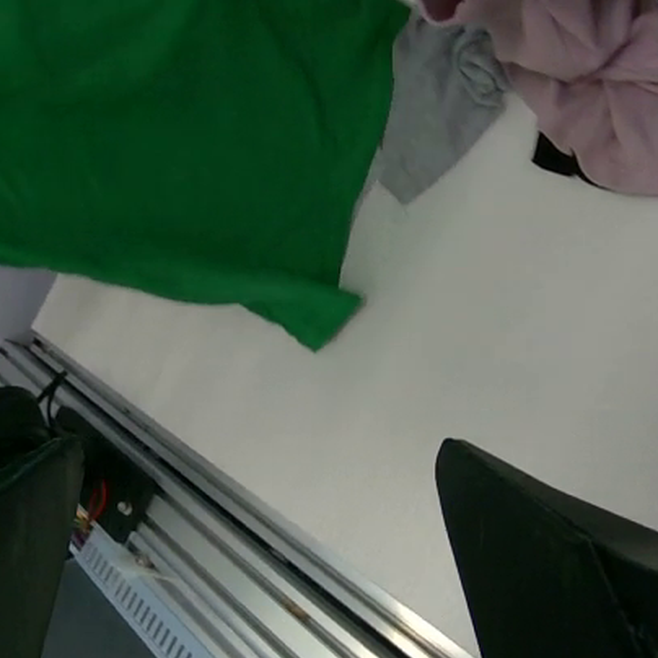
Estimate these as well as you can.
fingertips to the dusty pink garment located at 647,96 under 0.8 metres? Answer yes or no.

Yes

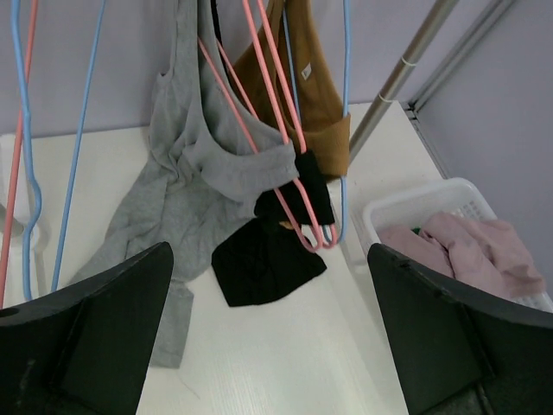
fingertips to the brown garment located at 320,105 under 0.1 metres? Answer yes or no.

No

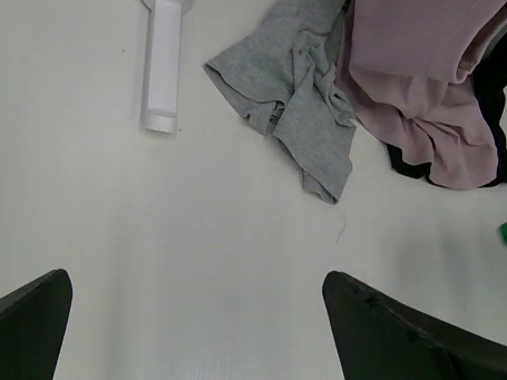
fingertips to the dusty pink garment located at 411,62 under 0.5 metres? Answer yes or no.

Yes

